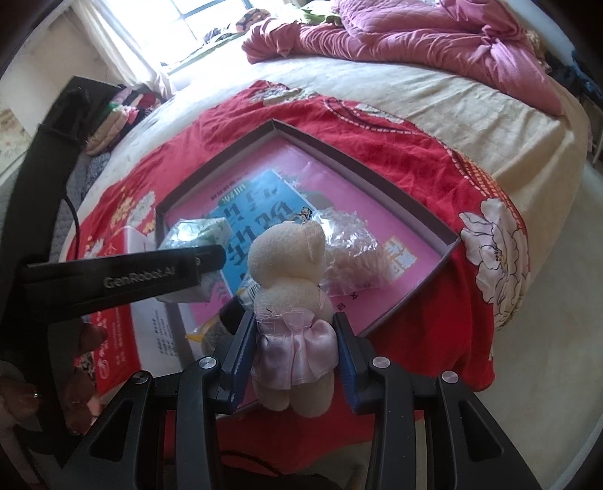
> Is point x=136, y=297 more distant from the camera than 4 cm? Write 1 for yes and 0 for no.
1
> I want to know how far point x=213, y=265 is from the camera. In centimetres, please. Roughly is fine.
about 16 cm
> How far into the scene is point x=385, y=388, counting from the camera? In centimetres, please. Roughly is fine.
about 6 cm
> Give the depth of point x=319, y=399 relative to the camera. In centimetres, please. Roughly is fine.
about 9 cm
> How far is point x=441, y=107 from me, looking through this camera? In centimetres, please. Roughly is fine.
about 25 cm
> How far off is point x=110, y=209 from whoever took this picture? In centimetres, please. Roughly is fine.
about 47 cm
> What's the distance to point x=189, y=332 from the camera position? In centimetres, please. Roughly is fine.
about 19 cm
